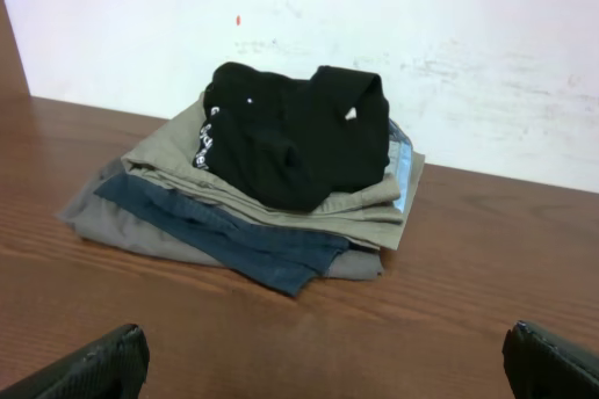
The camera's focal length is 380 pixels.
the grey garment seen at (x=101, y=222) depth estimate: 34.0cm
the grey garment seen at (x=101, y=222) lateral position vs fingertips: 20.5cm to the left
